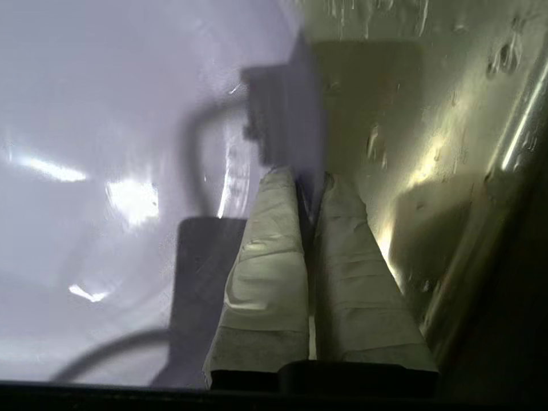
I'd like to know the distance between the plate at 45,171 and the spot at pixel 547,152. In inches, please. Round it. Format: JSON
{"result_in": 8}
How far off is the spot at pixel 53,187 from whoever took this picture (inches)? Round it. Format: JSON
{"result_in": 6}
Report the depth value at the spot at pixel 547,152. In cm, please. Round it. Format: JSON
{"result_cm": 13}
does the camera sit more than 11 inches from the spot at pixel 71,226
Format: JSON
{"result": false}
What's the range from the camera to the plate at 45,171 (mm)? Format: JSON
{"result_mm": 150}
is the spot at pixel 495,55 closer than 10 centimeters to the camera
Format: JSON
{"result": false}
